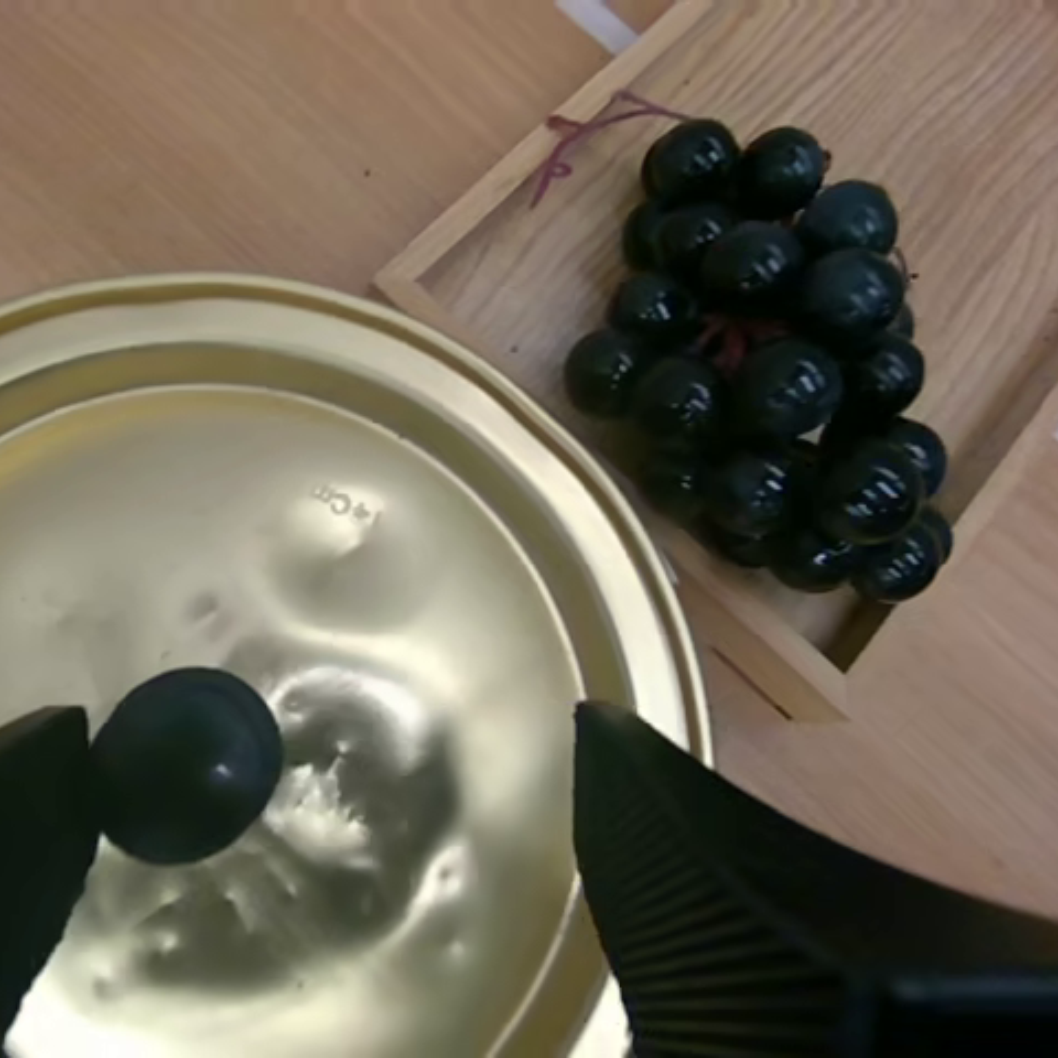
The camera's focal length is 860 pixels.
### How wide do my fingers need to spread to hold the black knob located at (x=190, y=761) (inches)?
About 1.1 inches

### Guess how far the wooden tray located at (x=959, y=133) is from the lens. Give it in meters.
About 0.272 meters

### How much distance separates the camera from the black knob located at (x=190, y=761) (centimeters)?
About 12.3 centimeters

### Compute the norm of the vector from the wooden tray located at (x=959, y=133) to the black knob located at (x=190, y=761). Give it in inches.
About 11.8 inches

